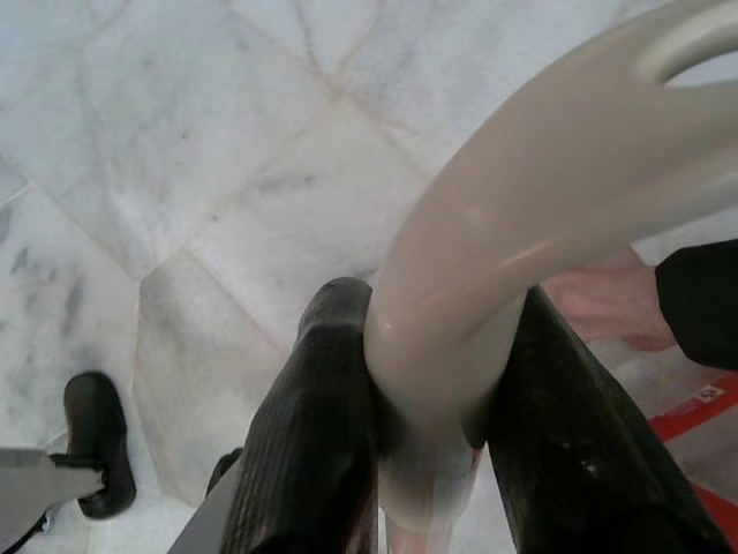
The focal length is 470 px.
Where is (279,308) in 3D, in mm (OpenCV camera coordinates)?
(-122, 52, 629)

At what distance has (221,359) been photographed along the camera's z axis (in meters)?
0.626

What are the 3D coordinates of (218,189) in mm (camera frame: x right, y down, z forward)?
(-213, -113, 656)

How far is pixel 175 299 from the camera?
64.4 cm

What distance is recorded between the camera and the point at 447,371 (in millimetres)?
60

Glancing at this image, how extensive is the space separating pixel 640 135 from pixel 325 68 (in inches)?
25.70

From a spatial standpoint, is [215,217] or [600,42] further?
[215,217]

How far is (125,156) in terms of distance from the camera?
2.189 ft

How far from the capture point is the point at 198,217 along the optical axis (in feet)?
2.150

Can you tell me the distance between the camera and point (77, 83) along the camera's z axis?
0.667 m

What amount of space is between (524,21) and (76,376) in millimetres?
780

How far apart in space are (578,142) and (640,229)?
0.015 metres

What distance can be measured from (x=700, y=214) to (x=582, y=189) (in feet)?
0.055

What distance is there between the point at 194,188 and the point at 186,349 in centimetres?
22.4

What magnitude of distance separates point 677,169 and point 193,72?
72.6 cm

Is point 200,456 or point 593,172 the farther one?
point 200,456

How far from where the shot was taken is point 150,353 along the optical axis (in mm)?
638

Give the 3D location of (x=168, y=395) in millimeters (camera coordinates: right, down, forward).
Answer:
(-270, 168, 625)

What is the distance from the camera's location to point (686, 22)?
0.067 metres

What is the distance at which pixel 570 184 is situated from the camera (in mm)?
65
